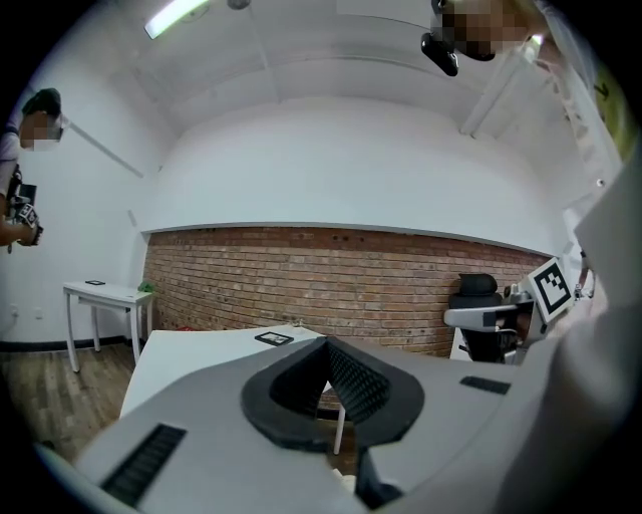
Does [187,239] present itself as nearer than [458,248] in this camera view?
No

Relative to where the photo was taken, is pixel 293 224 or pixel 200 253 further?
pixel 200 253

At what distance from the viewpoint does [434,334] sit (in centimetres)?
87.4

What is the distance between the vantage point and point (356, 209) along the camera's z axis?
3.136 ft

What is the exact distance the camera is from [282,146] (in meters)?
1.116

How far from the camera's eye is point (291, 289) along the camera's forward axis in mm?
1031

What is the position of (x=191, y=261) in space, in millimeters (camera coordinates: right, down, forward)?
(-1234, 31, 1158)

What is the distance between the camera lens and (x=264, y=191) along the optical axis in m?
1.042

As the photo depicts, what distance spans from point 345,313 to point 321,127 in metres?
1.571

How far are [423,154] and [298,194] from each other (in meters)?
1.122

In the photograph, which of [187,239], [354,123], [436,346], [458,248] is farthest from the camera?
[187,239]

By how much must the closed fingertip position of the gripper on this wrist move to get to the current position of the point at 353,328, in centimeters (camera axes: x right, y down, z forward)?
(19.9, 41.8, 83.5)

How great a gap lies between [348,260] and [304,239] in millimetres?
353

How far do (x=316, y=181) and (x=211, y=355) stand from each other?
3.740ft

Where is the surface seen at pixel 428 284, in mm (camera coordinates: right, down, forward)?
(764, 191, 951)

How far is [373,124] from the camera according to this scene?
1.090 m

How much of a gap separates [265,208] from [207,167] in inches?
37.90

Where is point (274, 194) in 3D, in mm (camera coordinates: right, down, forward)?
(-352, -468, 1029)

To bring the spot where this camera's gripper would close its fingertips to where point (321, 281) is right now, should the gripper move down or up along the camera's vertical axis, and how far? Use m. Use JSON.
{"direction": "down", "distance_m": 0.107}

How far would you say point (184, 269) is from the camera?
1.151m

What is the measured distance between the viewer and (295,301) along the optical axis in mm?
1013

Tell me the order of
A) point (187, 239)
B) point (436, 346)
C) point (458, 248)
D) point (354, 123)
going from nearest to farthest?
point (436, 346), point (458, 248), point (354, 123), point (187, 239)

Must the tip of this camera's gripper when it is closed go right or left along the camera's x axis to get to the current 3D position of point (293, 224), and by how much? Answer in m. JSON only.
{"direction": "left", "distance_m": 0.210}

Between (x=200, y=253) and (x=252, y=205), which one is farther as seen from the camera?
(x=200, y=253)

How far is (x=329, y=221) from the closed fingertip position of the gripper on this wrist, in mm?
897

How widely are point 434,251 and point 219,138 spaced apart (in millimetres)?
2444

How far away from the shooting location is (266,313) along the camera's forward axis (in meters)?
1.012
